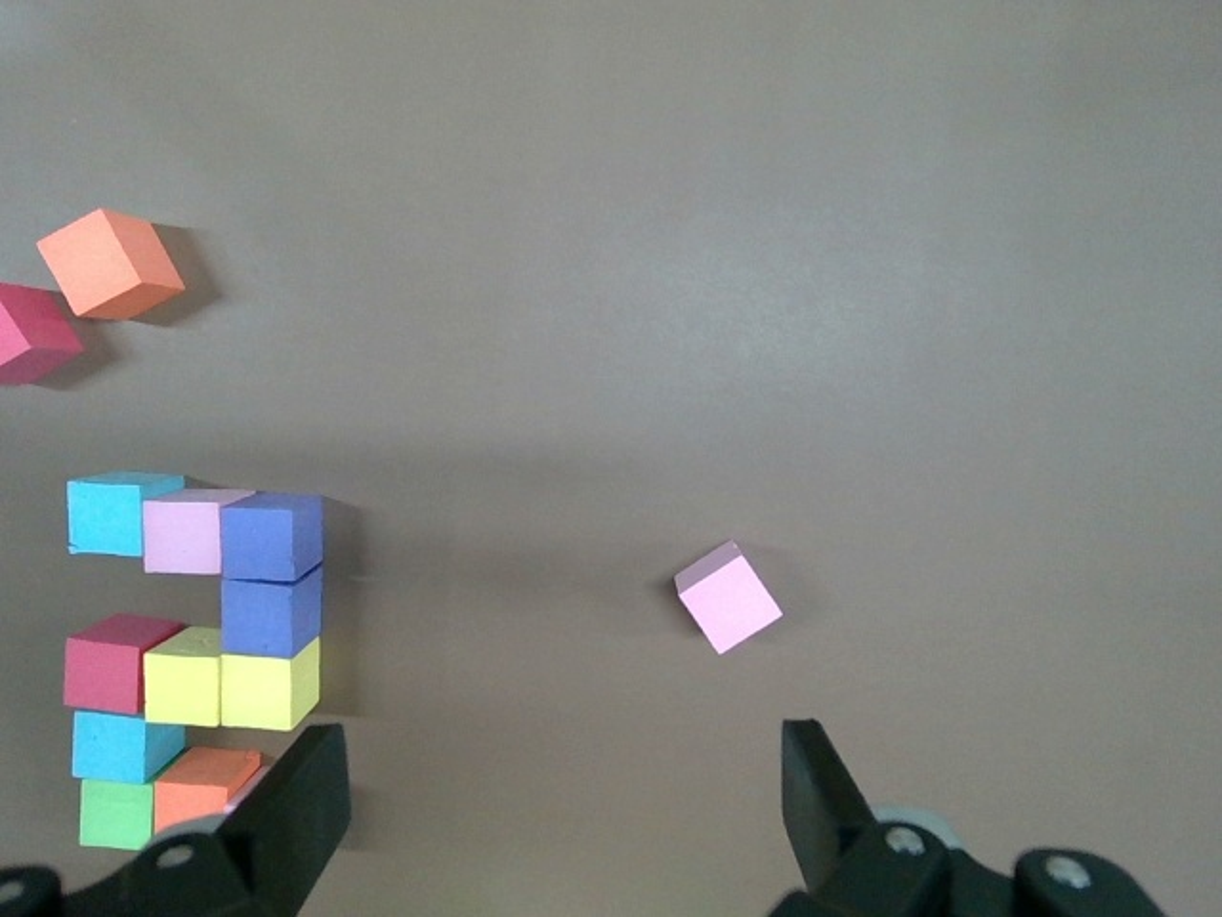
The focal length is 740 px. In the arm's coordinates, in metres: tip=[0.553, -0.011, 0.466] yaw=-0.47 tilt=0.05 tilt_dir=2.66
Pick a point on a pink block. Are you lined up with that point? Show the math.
Pink block: at (722, 593)
Spot straight below the gripper: (623, 468)
Offset right in the picture ≈ 0.077 m
Offset up in the picture ≈ -0.092 m
Picture right, in the arm's axes = (cos(yaw), sin(yaw)) = (cos(-0.47), sin(-0.47)) = (0.892, -0.453)
Picture up, in the arm's axes = (-sin(yaw), cos(yaw)) = (0.453, 0.892)
Move = offset right · picture right + offset up · picture up = 0.077 · (0.892, -0.453) + (-0.092) · (0.453, 0.892) = (0.027, -0.117) m
Goal = tip + move = (0.553, -0.011) + (0.027, -0.117) = (0.580, -0.128) m
Length of the move = √(0.027² + (-0.117)²) = 0.120 m
Lined up (within 0.02 m)? 0.120 ≥ 0.02, so no
